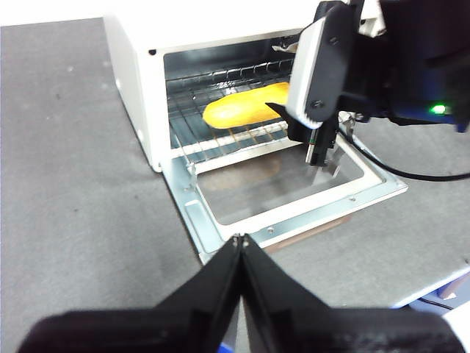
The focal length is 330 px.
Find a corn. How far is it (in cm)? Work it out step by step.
Location: (244, 108)
Opposite edges: (243, 92), (251, 123)
Span in pixels = sqrt((251 - 243)^2 + (123 - 92)^2) = 32 px
True span ≈ 4.1 cm
Depth = focal length * true span / span in pixels = 330 * 4.1 / 32 = 42.3 cm
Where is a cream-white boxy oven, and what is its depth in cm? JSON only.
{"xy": [242, 179], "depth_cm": 48.2}
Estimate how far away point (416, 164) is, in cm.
53.4
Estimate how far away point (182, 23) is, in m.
0.338
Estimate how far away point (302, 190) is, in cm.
47.9
